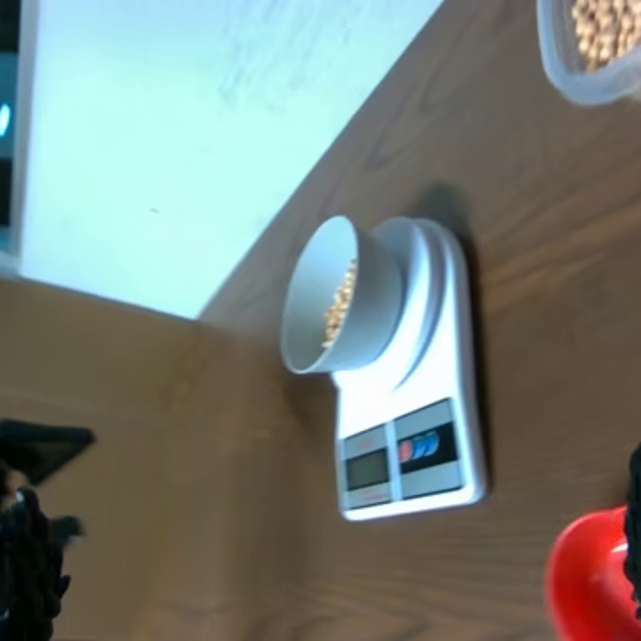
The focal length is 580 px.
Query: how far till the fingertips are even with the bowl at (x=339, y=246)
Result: 37.1 cm
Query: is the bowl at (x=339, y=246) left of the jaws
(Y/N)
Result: N
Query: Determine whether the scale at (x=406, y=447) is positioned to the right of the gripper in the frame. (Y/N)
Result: Y
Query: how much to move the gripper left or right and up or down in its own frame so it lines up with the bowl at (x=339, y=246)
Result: 1.2 cm right and 6.9 cm down
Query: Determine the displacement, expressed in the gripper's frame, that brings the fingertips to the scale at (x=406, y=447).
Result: 5.7 cm right, 17.4 cm down and 25.1 cm forward
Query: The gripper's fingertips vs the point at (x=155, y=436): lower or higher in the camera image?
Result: lower
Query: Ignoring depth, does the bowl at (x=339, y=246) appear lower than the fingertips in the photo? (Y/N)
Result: N
